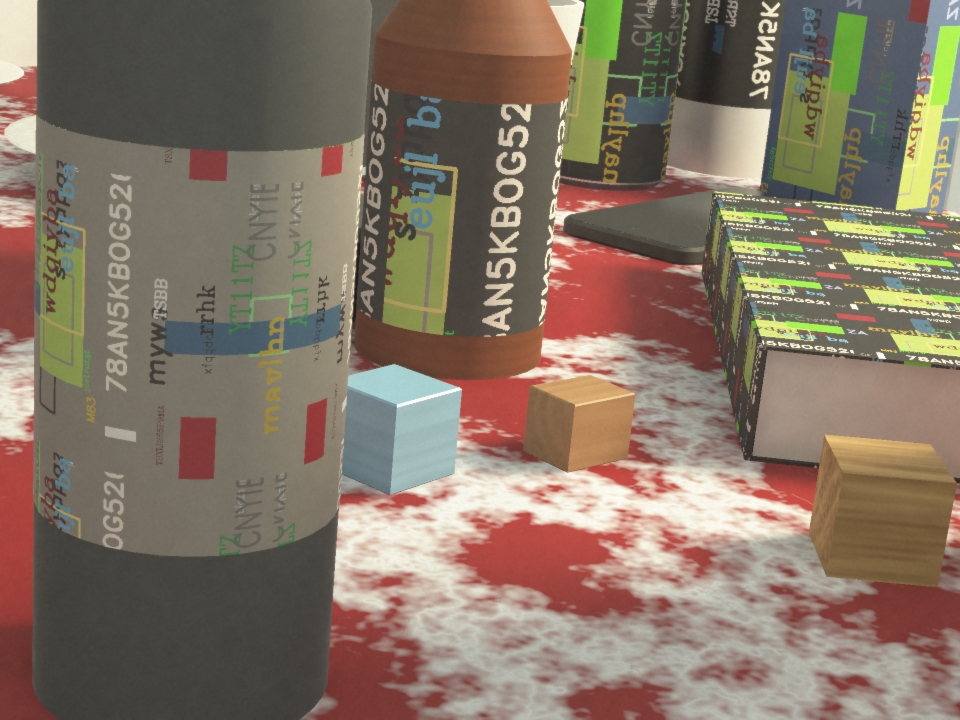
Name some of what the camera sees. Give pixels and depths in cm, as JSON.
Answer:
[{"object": "block", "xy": [578, 423], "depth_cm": 46.6}]

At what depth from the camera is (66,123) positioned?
28.4 cm

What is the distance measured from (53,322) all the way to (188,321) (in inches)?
1.11

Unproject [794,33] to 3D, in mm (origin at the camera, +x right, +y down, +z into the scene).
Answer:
(164, -170, 855)

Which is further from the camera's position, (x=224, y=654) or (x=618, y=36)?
(x=618, y=36)

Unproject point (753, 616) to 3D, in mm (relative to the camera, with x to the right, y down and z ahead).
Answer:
(65, 61, 390)

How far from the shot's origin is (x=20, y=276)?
615 millimetres

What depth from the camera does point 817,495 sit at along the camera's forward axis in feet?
1.429

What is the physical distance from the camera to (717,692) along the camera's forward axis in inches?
13.87

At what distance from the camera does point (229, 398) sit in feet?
0.960

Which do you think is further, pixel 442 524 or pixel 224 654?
pixel 442 524

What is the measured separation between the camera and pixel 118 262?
285 mm

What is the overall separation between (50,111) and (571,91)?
0.594 metres

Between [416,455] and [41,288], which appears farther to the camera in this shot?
[416,455]

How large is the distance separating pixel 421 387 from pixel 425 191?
0.097 metres

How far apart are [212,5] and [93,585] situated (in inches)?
4.30

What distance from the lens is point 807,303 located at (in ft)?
1.754

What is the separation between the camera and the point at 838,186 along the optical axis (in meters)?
0.847
